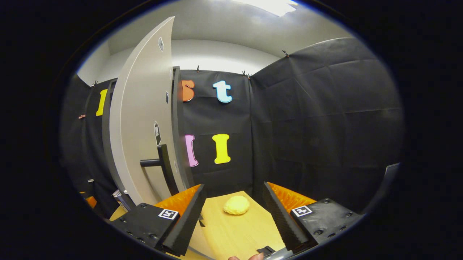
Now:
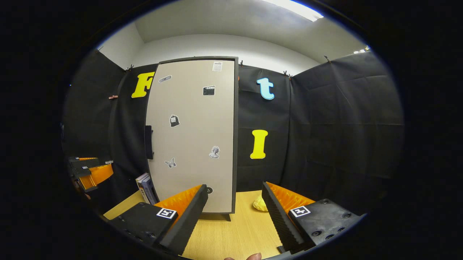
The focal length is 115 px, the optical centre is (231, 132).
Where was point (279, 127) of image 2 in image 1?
[241, 129]
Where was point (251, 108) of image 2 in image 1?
[208, 113]
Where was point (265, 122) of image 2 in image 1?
[225, 125]
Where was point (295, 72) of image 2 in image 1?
[254, 71]
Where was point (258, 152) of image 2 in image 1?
[222, 156]
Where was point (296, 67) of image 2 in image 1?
[256, 66]
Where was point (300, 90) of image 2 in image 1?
[259, 89]
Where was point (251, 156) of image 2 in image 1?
[216, 161]
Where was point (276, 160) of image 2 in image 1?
[243, 162]
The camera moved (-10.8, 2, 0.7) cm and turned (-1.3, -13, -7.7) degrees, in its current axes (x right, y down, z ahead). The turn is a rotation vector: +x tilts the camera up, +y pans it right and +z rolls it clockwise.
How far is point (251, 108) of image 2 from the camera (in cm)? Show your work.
Match in image 1: (208, 113)
Lens distortion: small
With the camera's turn undone = (208, 113) rotated by (1.3, 13, 7.7) degrees = (237, 110)
Disparity in x = 237 - 251 = -14 px
Pixels from centre = 237 - 231 = 6 px
Depth = (focal length * move right - pixels from centre * move ahead) / disparity = (115 * (-10.8) - 6 * 0.7) / (-14) = (-1242 - 4.2) / (-14) = -1246.2 / (-14) = 89.0 cm
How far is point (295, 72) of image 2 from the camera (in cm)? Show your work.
Match in image 1: (254, 71)
Lens distortion: too large to triangulate
Depth ≈ 103.6 cm
